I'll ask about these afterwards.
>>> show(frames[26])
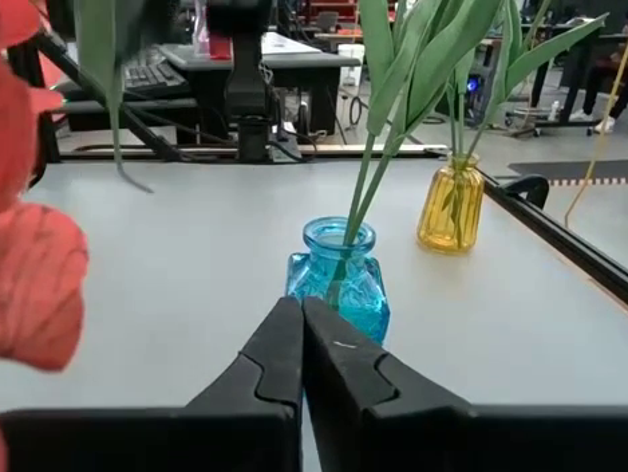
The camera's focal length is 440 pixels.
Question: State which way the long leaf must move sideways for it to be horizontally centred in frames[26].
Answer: left

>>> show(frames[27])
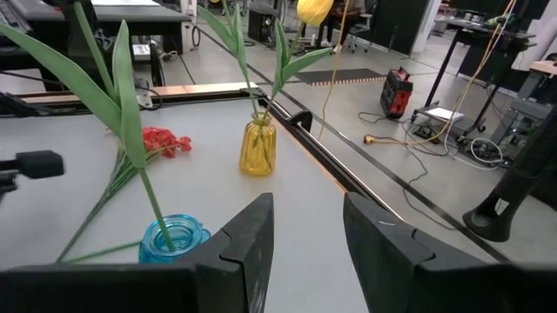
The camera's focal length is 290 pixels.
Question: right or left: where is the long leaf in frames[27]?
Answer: left

